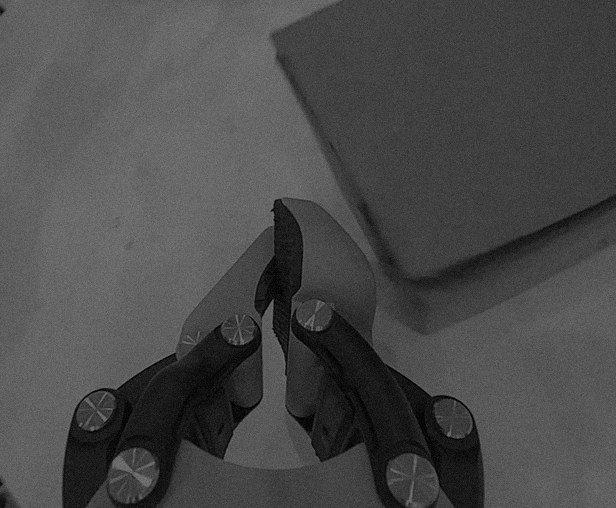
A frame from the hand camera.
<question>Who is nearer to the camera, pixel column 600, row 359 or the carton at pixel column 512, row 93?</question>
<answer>the carton at pixel column 512, row 93</answer>
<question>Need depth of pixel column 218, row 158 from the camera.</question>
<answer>approximately 0.216 m</answer>
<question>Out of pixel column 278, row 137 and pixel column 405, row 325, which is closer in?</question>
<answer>pixel column 405, row 325</answer>
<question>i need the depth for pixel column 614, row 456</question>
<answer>approximately 0.124 m</answer>
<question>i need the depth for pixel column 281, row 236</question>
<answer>approximately 0.115 m</answer>
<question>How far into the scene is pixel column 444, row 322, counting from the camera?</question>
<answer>approximately 0.138 m</answer>
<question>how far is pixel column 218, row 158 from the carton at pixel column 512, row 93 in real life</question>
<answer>approximately 0.162 m</answer>
